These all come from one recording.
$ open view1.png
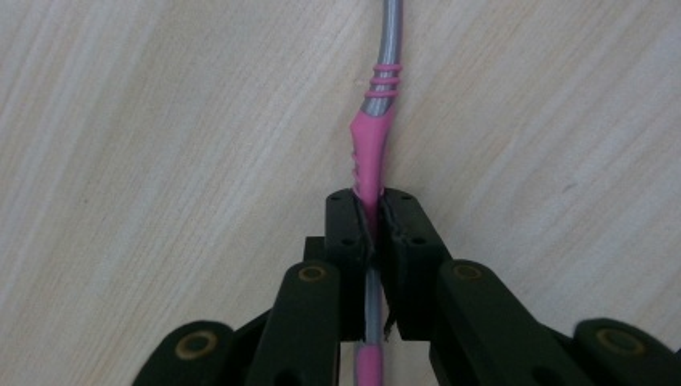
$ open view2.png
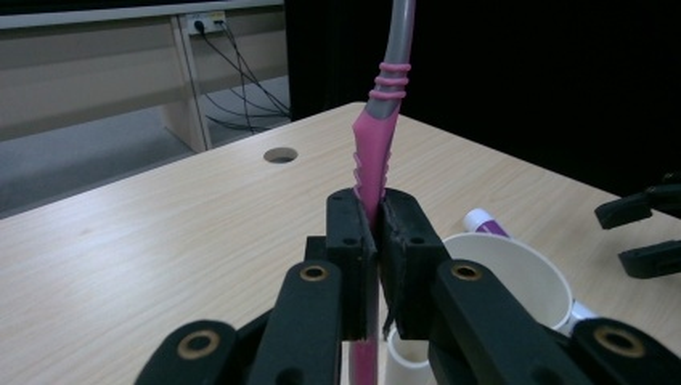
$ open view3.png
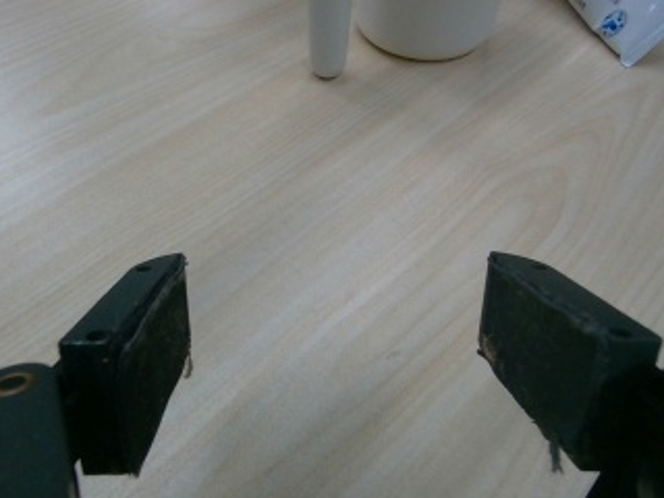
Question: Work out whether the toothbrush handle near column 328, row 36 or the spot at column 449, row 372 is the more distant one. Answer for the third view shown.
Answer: That would be the toothbrush handle near column 328, row 36.

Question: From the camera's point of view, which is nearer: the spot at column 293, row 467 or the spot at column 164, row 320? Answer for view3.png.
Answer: Going with the spot at column 164, row 320.

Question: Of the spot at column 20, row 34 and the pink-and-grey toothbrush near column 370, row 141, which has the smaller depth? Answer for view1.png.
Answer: Looks like the pink-and-grey toothbrush near column 370, row 141.

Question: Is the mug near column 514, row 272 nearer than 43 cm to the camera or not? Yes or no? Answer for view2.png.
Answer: yes

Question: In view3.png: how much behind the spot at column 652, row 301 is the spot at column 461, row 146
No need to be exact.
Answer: Approximately 4 cm.

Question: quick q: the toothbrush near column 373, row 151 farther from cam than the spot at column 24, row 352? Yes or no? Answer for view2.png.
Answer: no

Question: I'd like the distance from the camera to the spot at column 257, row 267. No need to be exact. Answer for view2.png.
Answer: I'd estimate 33 cm.

